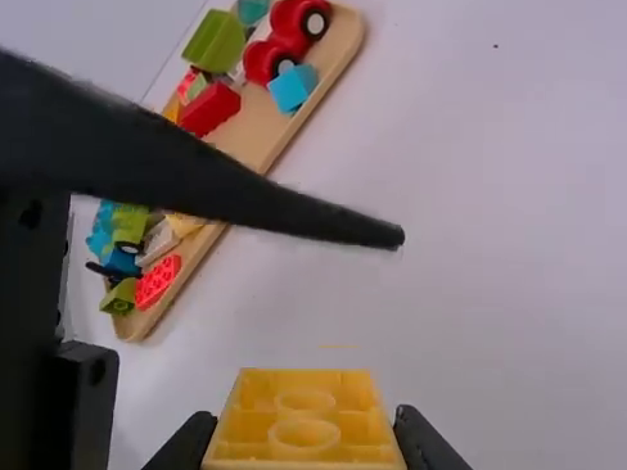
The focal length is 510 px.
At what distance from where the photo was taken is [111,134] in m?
0.08

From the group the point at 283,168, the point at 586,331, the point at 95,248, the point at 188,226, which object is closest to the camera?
the point at 586,331

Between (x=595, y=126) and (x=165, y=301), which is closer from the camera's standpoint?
(x=595, y=126)

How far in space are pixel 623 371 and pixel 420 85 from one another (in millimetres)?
229

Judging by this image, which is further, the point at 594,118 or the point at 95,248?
the point at 95,248

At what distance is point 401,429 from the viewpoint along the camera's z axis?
0.08 m

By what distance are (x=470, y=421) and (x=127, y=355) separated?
361 millimetres

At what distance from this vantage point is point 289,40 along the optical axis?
465mm

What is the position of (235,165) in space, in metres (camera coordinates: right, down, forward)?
(-0.013, -0.012, 0.084)

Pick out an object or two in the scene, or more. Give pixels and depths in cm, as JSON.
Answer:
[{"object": "red block", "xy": [208, 108], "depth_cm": 52.0}, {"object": "green block", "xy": [216, 40], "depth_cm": 51.8}, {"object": "bright blue block", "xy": [292, 87], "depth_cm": 43.0}]

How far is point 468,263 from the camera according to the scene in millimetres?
282

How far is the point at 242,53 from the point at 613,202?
40.9 centimetres

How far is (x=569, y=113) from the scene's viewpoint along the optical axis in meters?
0.28

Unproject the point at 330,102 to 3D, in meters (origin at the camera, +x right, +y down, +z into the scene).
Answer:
(0.014, -0.112, 0.428)

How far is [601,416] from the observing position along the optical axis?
8.33 inches

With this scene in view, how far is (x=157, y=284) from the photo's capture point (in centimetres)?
47.5

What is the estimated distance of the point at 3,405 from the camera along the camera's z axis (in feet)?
0.34
